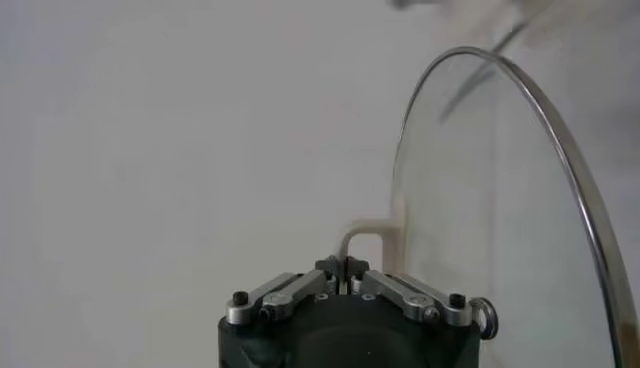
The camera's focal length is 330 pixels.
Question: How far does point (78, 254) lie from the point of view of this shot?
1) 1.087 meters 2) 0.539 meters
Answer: 2

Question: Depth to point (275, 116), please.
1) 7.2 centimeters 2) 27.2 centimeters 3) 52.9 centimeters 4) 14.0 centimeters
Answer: 3

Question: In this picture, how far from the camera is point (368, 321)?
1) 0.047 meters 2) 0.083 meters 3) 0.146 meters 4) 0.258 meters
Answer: 3

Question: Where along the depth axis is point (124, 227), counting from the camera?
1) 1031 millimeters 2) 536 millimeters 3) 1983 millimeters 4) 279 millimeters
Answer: 2

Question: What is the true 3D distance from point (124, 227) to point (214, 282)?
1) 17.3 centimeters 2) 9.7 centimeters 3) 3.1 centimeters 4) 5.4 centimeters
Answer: 1

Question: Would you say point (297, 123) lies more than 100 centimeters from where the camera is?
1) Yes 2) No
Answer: 2

